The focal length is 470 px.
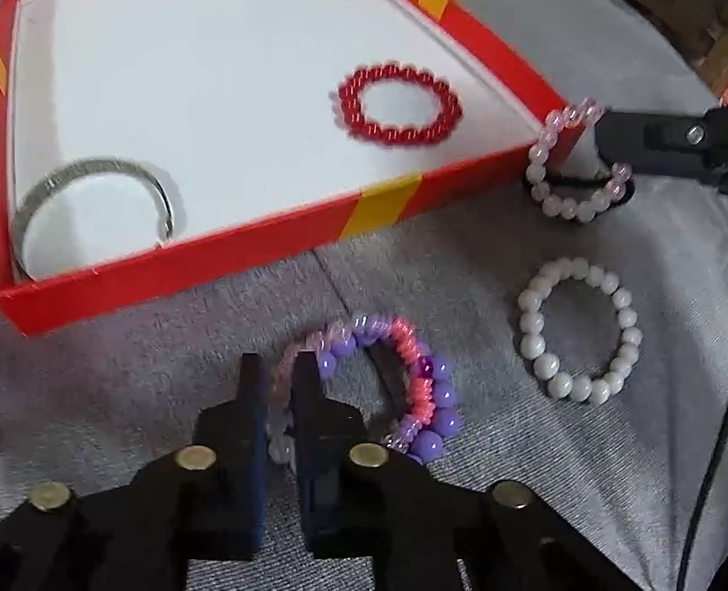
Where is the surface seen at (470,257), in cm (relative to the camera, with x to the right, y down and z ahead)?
(4.3, -1.4, 18.5)

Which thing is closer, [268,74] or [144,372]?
[144,372]

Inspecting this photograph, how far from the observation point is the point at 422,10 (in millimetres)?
269

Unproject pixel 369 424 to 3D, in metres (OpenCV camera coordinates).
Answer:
(0.003, 0.040, 0.143)

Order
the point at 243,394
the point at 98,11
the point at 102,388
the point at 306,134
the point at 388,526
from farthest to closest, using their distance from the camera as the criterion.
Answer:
the point at 98,11
the point at 306,134
the point at 102,388
the point at 243,394
the point at 388,526

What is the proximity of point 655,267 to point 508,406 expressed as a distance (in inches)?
5.07

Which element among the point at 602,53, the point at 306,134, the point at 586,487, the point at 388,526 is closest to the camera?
the point at 388,526

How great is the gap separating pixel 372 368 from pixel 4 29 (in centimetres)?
26.2

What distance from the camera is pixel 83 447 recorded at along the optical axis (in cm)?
11.4

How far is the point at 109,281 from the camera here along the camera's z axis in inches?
4.88

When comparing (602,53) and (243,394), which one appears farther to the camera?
(602,53)

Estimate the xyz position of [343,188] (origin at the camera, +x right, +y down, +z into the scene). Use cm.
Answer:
(-0.8, -4.3, 18.3)

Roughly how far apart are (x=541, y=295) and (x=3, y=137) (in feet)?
0.781

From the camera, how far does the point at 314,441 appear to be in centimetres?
8.8

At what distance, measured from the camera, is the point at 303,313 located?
0.514 feet

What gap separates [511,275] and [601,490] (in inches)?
3.71

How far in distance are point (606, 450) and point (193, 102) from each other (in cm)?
23.0

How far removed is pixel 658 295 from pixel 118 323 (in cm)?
24.1

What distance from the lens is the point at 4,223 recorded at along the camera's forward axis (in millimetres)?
131

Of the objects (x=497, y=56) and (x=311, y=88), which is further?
(x=497, y=56)

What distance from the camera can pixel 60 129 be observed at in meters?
0.166

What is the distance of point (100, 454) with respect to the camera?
115 millimetres

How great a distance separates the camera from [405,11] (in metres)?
0.277
